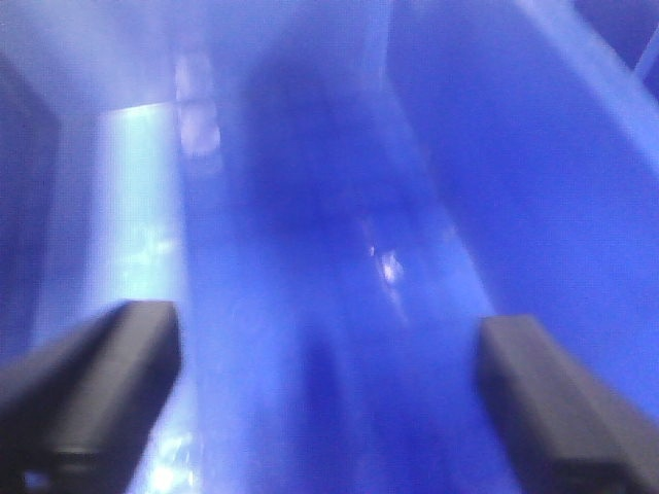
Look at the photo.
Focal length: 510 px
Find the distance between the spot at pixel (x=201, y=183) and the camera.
375 millimetres
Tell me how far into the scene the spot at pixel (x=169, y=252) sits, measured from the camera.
341 millimetres
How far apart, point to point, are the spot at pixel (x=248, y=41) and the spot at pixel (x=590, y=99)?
264 millimetres
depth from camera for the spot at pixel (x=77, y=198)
371 millimetres
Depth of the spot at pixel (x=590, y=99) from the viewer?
200 millimetres
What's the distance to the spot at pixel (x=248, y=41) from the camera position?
391 millimetres
